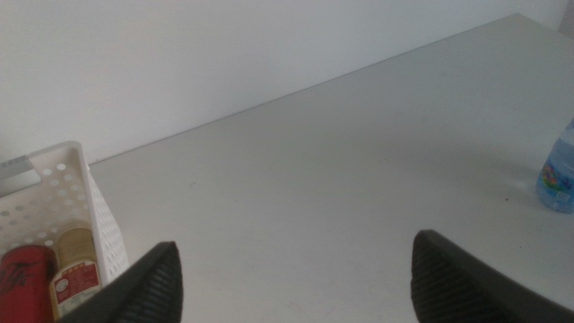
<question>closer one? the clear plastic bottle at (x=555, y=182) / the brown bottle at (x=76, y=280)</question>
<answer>Going with the brown bottle.</answer>
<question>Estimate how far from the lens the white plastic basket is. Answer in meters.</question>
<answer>Close to 0.471m.</answer>
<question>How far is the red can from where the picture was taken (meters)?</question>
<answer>Looks like 0.415m.</answer>
